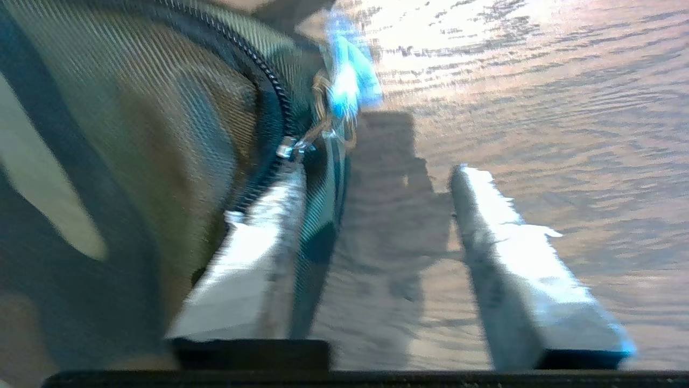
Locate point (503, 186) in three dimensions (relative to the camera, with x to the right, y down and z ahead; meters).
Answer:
(0.106, -0.006, 0.234)

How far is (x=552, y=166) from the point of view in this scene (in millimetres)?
226

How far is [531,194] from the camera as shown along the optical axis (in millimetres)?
233

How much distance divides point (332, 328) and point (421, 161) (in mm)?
159

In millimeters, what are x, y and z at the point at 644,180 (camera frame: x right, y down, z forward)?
(193, -10, 221)

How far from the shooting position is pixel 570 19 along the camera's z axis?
0.651 ft

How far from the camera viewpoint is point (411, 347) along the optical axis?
28.7cm

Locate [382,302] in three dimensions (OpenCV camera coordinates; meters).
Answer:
(0.029, 0.085, 0.277)

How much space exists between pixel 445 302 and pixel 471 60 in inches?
6.93

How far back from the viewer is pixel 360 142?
0.781 feet

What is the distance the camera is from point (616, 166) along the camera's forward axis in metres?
0.22

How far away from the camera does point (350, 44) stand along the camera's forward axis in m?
0.21

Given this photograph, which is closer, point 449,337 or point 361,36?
point 361,36

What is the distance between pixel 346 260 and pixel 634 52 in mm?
226

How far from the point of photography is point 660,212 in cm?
22.6

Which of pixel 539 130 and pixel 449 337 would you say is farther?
pixel 449 337

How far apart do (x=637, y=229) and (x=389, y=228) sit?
16.7cm

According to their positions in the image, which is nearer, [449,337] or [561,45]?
[561,45]

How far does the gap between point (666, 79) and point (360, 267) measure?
8.97 inches

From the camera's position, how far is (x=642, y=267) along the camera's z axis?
0.786 ft

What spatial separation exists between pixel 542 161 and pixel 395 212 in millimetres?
103
